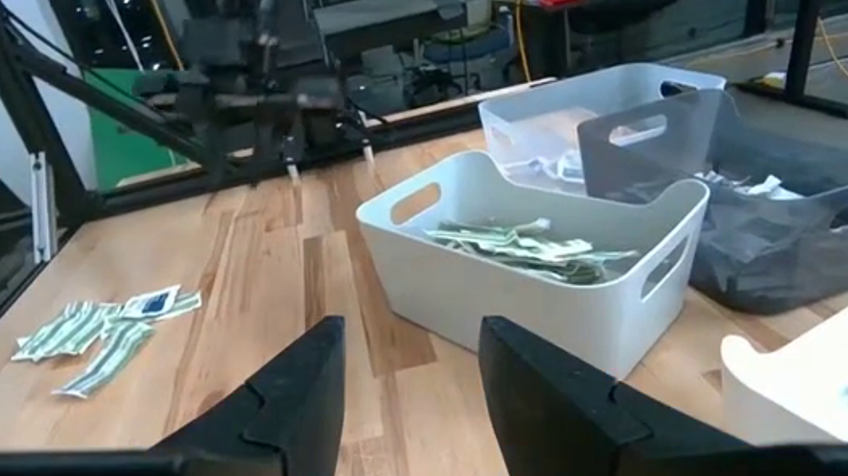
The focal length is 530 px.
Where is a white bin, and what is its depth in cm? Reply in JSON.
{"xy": [606, 318], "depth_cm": 26.1}
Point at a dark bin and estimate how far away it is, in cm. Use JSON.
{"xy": [785, 250], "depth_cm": 31.5}
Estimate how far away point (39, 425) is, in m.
0.372
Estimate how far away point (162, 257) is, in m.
0.594
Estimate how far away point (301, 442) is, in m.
0.066
